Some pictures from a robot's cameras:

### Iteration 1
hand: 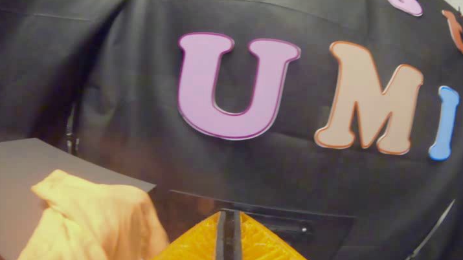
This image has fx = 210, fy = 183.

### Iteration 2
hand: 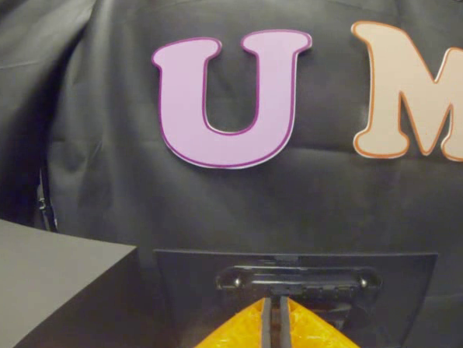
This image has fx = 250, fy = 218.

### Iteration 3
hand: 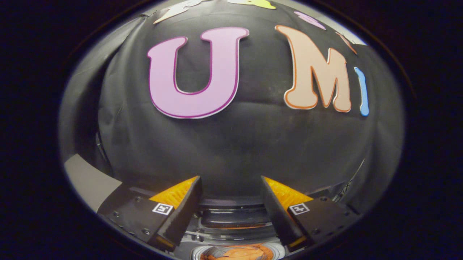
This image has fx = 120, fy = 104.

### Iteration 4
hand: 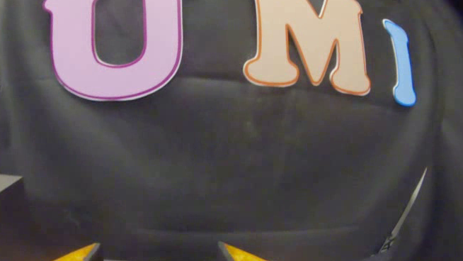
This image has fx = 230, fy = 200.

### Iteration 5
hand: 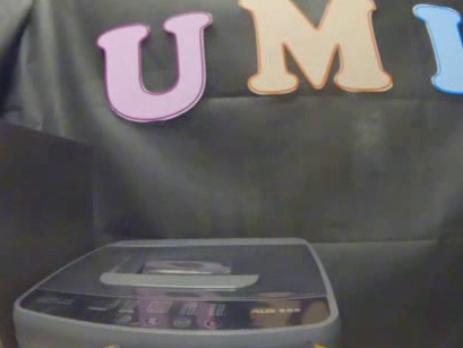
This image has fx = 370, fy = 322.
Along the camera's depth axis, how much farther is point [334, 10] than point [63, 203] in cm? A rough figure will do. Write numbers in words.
twenty-four centimetres
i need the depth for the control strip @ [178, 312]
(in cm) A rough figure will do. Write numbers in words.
thirty-six centimetres
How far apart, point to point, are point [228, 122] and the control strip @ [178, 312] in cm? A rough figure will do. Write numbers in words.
fifty-four centimetres
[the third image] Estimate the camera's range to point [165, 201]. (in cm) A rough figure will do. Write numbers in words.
eight centimetres
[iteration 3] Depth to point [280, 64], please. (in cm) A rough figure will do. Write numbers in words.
twenty-one centimetres
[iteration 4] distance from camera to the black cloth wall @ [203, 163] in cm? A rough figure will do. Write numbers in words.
forty-three centimetres
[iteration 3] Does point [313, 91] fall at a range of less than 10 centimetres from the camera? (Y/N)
N
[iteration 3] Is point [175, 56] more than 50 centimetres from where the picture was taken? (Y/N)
N
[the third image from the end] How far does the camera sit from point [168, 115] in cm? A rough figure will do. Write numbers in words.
twenty-nine centimetres
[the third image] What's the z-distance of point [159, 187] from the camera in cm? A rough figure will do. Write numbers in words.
thirty-nine centimetres
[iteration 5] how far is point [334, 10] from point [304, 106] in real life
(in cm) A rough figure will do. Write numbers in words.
twenty-eight centimetres
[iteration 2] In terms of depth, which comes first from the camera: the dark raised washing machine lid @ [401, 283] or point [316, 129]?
the dark raised washing machine lid @ [401, 283]
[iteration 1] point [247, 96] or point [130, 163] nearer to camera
point [247, 96]
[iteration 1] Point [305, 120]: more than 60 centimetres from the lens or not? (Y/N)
N
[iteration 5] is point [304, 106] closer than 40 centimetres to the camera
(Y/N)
N
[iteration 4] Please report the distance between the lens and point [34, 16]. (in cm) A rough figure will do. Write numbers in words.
thirty centimetres
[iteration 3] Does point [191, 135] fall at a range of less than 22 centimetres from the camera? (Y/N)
N
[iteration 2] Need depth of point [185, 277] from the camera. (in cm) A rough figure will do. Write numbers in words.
twenty-nine centimetres
